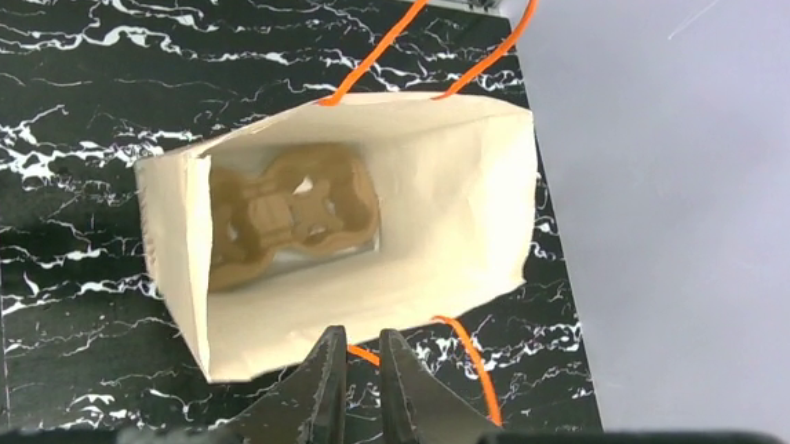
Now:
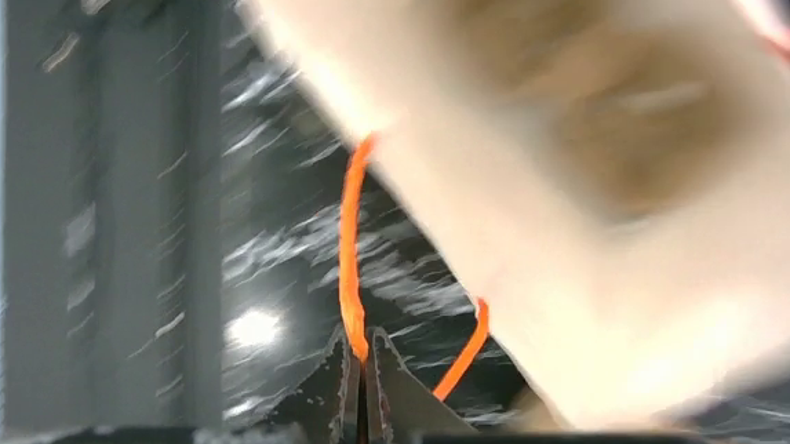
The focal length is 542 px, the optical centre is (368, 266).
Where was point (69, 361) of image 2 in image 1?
out of view
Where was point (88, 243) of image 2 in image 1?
out of view
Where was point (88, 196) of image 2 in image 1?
out of view
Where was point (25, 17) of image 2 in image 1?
out of view
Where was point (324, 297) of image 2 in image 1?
out of view
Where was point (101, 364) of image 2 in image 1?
out of view
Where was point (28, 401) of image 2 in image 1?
out of view
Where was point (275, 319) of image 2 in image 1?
out of view
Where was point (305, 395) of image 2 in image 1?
on the gripper
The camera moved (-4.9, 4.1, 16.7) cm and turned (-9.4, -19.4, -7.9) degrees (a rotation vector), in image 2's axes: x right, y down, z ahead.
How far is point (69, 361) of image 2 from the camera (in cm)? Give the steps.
Same point in image 1: out of view, so can't triangulate
Estimated depth ≈ 37.5 cm
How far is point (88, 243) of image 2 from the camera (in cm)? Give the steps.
Same point in image 1: out of view, so can't triangulate
Estimated depth ≈ 37.8 cm
